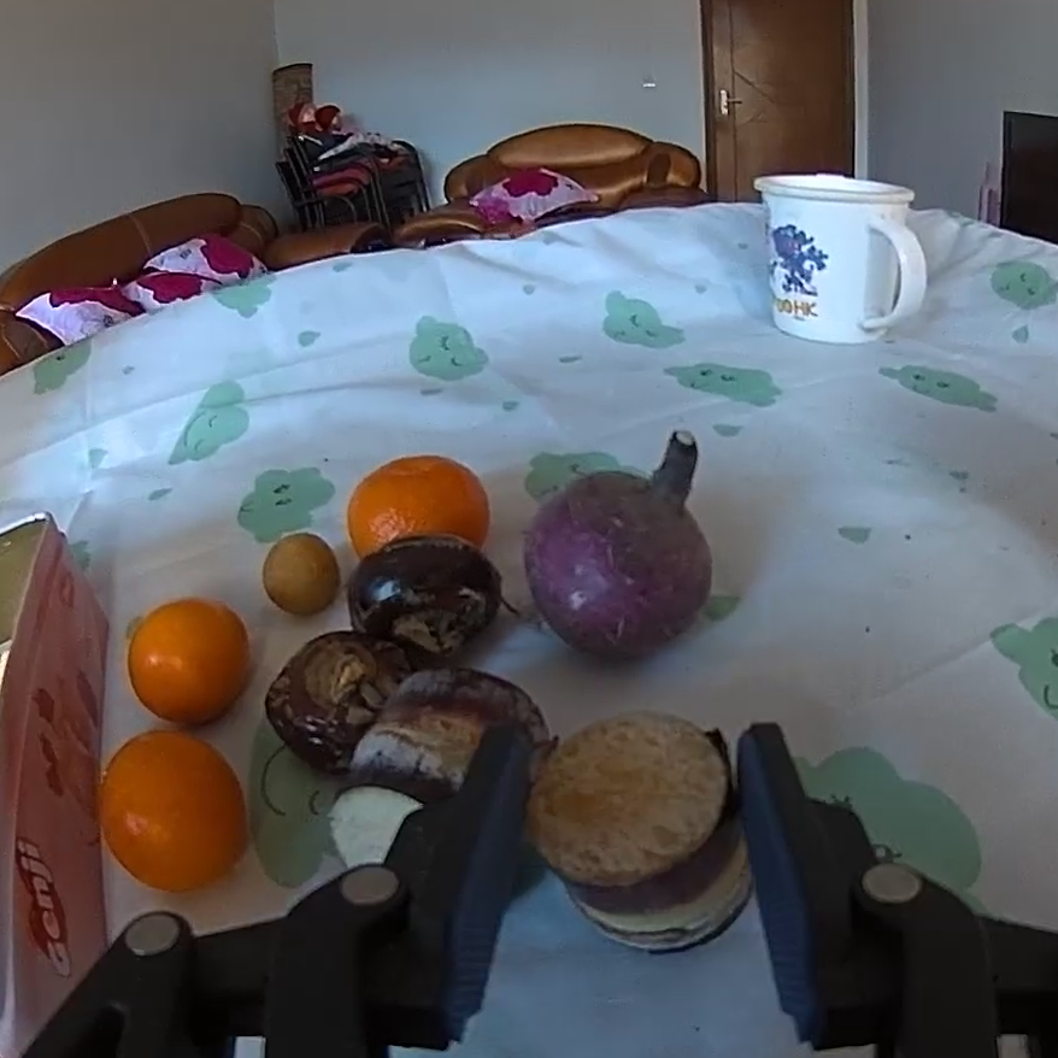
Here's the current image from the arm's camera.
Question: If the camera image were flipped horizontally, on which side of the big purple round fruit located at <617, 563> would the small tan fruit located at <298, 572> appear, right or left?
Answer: Right

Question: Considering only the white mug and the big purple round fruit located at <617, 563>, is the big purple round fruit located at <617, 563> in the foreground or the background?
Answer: The foreground

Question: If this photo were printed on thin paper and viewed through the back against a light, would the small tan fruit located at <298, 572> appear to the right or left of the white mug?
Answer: Right

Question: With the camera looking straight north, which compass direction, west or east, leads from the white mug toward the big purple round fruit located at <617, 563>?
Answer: West

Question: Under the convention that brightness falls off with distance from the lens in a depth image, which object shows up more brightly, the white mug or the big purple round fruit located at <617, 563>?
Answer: The big purple round fruit

